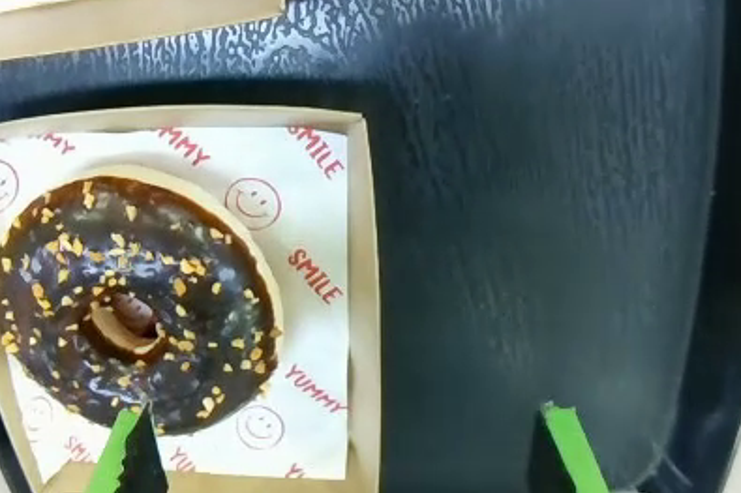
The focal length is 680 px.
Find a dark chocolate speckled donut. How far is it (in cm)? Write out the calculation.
Location: (136, 297)
Endpoints: (27, 208), (249, 398)
Apparent size = √((249 - 27)² + (398 - 208)²) = 292 px
Physical size ≈ 8.3 cm
Depth = focal length · physical size / apparent size = 680 · 8.3 / 292 = 19.3 cm
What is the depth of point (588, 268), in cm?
21.6
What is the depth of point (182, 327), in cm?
18.3
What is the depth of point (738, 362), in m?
0.209
